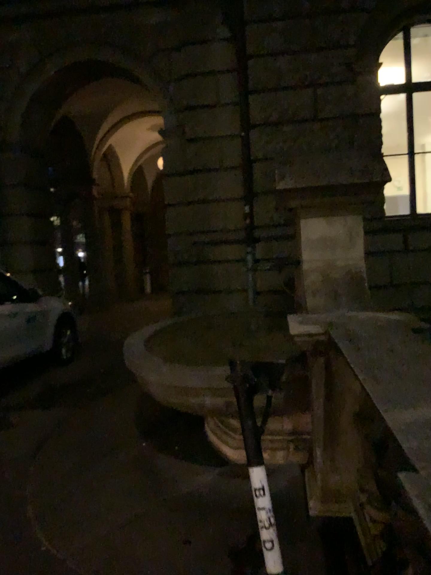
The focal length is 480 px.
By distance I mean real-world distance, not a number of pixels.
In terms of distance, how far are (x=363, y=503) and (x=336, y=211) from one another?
1.78 metres

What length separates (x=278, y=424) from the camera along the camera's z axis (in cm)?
328

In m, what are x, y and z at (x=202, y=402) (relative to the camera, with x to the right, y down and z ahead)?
(-0.07, 0.70, 2.77)

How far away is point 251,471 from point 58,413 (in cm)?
370

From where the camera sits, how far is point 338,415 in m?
2.45

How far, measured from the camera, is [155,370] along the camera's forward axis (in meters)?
3.07

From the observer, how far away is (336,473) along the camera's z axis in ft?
8.00

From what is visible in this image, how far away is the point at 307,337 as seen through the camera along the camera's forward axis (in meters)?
2.53

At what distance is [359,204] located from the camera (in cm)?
316

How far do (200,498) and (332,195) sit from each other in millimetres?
2078

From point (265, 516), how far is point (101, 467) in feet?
7.60

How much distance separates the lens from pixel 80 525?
267 cm

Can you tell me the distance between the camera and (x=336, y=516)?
2441mm

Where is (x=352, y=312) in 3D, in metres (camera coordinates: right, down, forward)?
(0.76, 0.17, 2.65)

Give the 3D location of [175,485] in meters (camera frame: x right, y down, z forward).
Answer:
(-0.25, 1.30, 3.08)

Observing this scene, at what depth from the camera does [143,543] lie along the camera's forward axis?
2471mm

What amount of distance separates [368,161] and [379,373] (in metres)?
2.12

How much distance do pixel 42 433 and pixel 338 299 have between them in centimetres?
275
